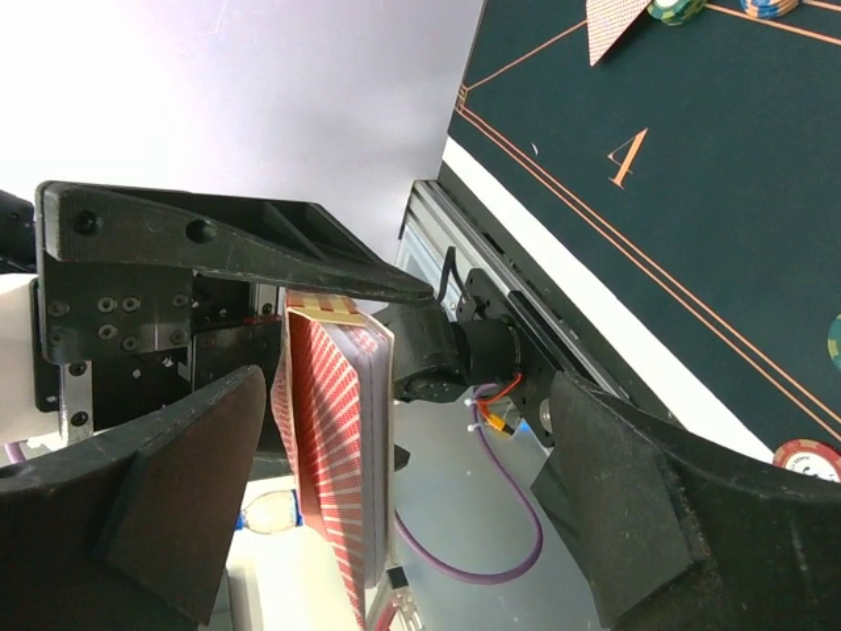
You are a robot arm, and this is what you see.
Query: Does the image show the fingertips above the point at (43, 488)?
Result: Yes.
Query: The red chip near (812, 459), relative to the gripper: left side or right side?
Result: Right, no doubt.
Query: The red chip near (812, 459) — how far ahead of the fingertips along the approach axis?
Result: 1.3 in or so.
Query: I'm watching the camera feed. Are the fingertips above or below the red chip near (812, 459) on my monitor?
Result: In the photo, the fingertips are above the red chip near (812, 459).
